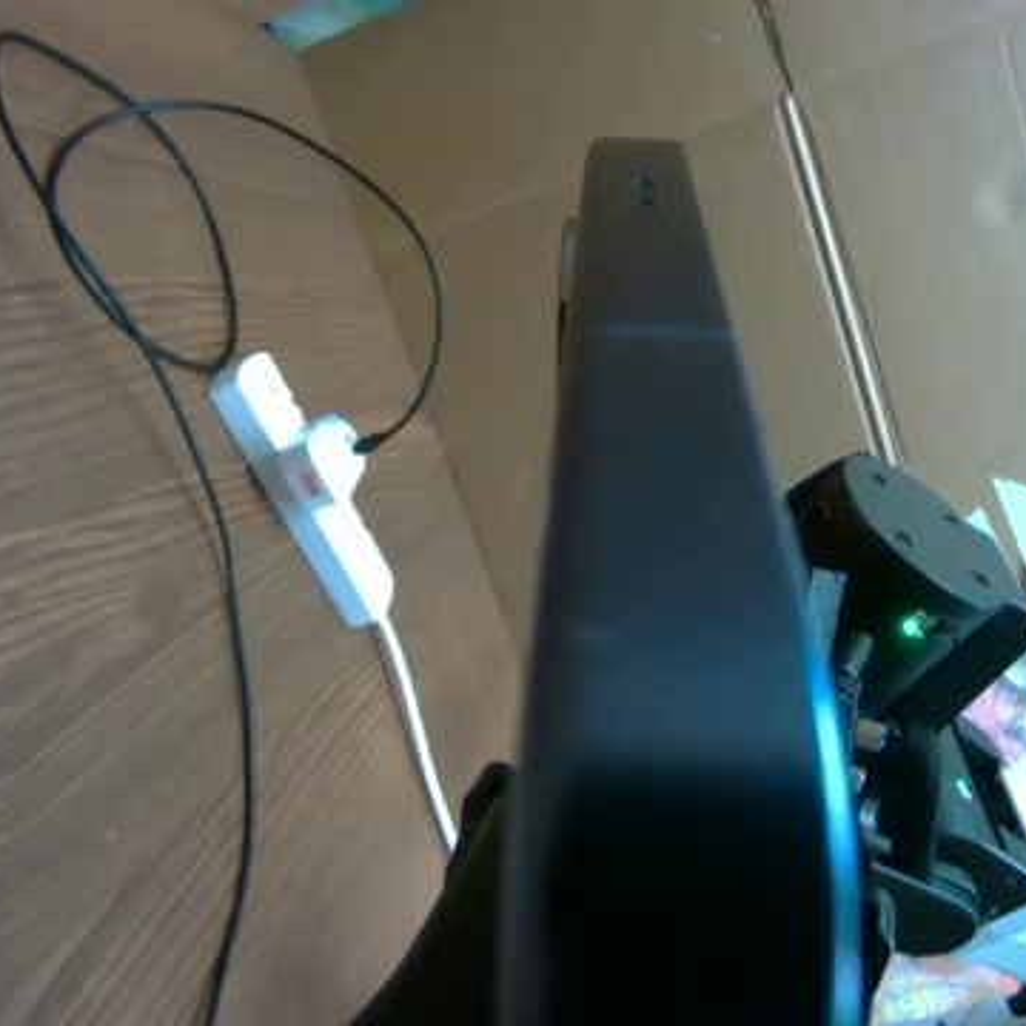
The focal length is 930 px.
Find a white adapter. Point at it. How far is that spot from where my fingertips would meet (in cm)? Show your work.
Where the fingertips would meet: pixel (555, 842), depth ≈ 9.5 cm
White adapter: pixel (306, 460), depth ≈ 60.4 cm
Ahead = object depth - fingertip depth = 60.4 - 9.5 = 50.9 cm
Right of the fingertips ≈ -16.7 cm
Down from the fingertips ≈ -6.9 cm
Total distance = √(ahead² + right² + down²) = √(50.9² + (-16.7)² + (-6.9)²) = 54.0 cm
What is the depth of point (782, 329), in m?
0.911
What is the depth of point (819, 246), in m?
0.886
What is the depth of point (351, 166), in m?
0.936
